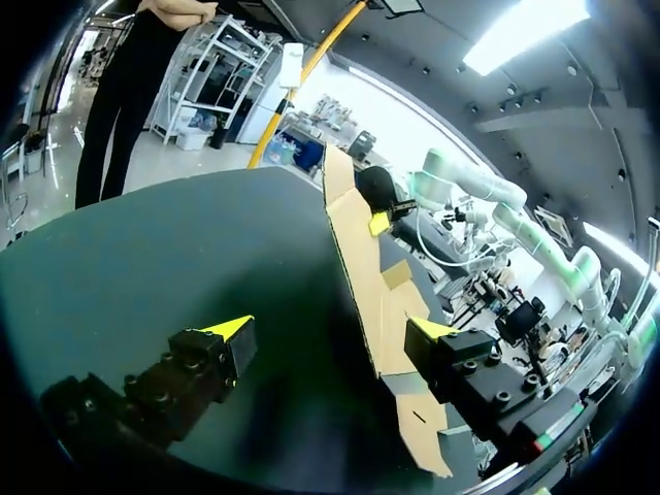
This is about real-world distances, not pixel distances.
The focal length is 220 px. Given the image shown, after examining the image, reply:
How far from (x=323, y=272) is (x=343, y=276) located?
0.153 feet

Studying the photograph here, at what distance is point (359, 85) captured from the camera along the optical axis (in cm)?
401.0

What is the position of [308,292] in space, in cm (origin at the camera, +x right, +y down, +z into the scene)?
(-3.3, 7.3, 30.9)

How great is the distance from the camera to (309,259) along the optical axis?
38.4 cm

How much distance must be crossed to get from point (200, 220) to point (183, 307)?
163mm

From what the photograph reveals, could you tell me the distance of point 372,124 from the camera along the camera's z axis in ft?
14.004

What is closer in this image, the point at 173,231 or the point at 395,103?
the point at 173,231

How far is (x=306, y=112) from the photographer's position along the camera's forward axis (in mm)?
4379

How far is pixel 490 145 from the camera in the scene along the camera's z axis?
3454 millimetres

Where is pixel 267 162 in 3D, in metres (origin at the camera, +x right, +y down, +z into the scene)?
(-1.104, -1.369, 3.469)

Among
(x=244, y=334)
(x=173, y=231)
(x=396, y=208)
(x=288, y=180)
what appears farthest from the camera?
(x=288, y=180)

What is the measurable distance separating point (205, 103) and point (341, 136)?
10.043 feet

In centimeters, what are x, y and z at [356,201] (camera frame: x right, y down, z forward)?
(3.2, -5.3, 28.0)

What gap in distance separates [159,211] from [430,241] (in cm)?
143.9

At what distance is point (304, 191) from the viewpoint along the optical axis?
0.682 metres

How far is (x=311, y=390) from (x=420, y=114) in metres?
5.230

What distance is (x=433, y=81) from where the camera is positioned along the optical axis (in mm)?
3266

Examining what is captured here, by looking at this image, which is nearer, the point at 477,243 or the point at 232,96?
the point at 477,243

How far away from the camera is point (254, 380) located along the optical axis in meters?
0.161

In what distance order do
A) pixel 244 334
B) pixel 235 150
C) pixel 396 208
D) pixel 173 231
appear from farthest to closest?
pixel 235 150 → pixel 396 208 → pixel 173 231 → pixel 244 334

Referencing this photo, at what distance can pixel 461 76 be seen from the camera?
8.211ft

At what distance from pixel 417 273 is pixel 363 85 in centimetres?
498.2

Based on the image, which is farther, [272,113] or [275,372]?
[272,113]
